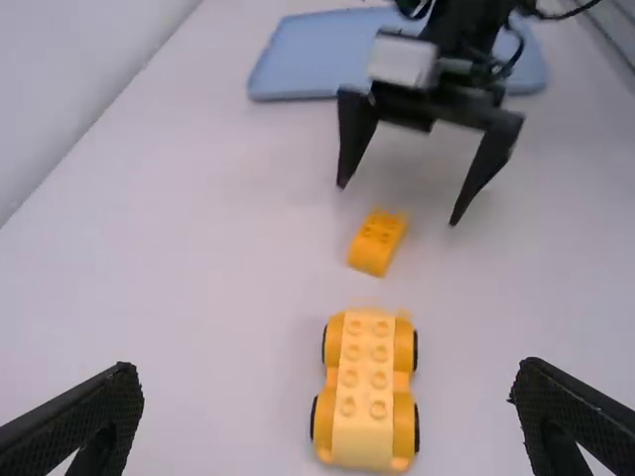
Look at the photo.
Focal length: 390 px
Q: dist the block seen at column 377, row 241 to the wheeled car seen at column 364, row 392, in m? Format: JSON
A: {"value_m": 0.127}
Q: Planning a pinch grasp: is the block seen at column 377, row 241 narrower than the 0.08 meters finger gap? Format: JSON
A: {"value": true}
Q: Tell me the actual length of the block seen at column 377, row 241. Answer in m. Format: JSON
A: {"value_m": 0.056}
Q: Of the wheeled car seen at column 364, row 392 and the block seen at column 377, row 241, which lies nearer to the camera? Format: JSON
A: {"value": "wheeled car"}
